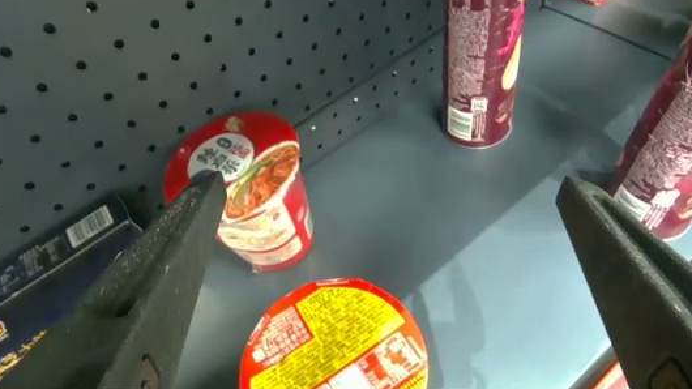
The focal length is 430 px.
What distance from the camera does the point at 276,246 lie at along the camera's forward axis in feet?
1.049

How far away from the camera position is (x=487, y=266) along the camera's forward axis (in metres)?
0.326

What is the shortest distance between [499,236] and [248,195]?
0.653 feet

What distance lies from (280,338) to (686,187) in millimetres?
249

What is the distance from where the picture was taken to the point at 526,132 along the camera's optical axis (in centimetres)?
39.8

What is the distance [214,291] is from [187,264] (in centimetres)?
28.0

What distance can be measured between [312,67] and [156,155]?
141 mm

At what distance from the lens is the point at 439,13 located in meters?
0.417

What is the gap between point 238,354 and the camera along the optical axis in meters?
0.320

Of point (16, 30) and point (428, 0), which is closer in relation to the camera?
point (16, 30)

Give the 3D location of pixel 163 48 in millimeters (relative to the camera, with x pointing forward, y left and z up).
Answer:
(275, 115, 92)

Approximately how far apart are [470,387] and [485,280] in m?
0.080

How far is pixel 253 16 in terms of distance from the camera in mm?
302

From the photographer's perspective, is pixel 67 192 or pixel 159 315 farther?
pixel 67 192

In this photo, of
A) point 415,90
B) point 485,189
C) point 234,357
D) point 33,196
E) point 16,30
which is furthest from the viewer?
point 415,90

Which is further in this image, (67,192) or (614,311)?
(67,192)

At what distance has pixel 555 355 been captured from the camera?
27.9cm

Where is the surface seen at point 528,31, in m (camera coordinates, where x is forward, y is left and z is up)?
(0.490, -0.209, 0.186)

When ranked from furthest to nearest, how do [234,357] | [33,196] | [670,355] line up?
[234,357] > [33,196] > [670,355]

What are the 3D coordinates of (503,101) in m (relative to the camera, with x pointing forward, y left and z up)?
(0.360, -0.133, 0.079)

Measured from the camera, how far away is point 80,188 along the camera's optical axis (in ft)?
0.951

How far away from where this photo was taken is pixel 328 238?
0.367m

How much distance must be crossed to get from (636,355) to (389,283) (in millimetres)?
252
